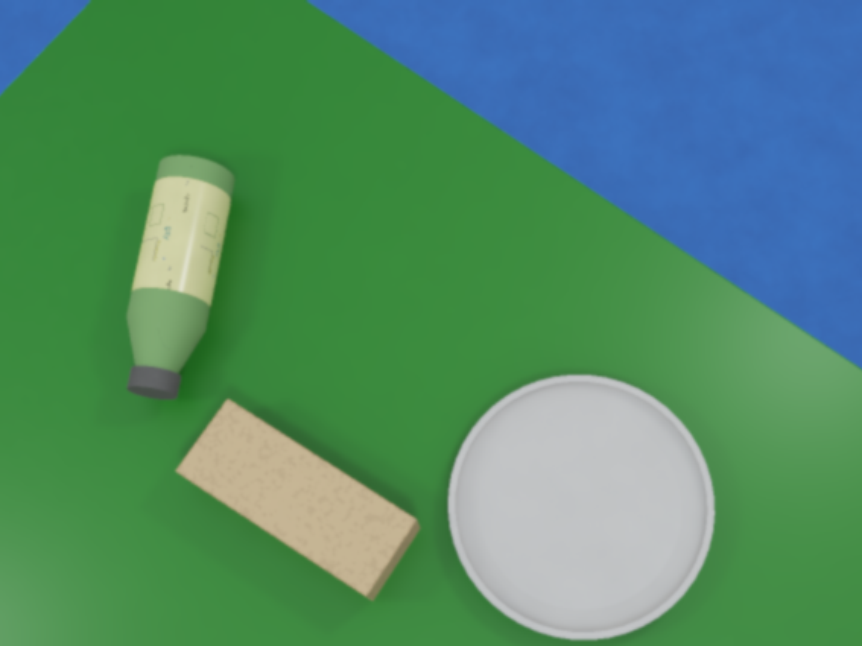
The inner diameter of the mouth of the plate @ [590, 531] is 151 mm.
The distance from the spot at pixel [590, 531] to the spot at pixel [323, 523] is 161 mm.
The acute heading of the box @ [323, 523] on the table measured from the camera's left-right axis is 33°.
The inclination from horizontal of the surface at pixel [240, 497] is 0°.
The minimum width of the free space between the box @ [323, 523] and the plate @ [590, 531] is 18 mm.
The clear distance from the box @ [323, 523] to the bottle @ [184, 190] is 32 mm.
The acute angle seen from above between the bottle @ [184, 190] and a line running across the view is 83°.
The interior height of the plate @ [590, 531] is 11 mm.
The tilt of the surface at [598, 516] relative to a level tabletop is 0°.
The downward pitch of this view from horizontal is 71°.
